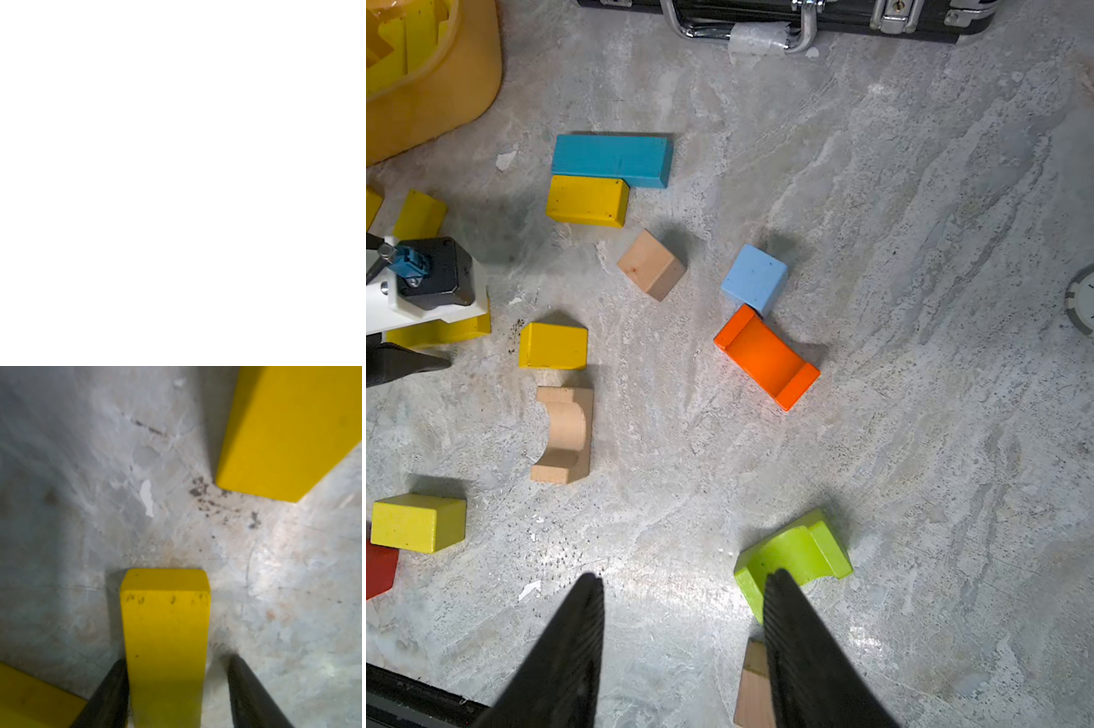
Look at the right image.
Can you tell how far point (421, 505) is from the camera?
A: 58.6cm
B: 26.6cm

B: 26.6cm

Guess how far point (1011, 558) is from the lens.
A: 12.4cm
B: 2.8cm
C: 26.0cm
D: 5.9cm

C: 26.0cm

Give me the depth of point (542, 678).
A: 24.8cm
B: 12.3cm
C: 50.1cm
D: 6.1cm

D: 6.1cm

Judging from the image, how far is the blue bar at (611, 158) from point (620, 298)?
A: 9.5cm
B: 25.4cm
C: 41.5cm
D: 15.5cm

A: 9.5cm

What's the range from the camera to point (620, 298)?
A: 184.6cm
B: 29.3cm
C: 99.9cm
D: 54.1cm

B: 29.3cm

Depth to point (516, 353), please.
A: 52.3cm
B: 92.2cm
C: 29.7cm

C: 29.7cm

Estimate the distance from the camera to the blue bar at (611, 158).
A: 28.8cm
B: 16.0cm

A: 28.8cm

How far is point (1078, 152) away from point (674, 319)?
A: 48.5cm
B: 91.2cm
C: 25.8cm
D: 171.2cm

C: 25.8cm

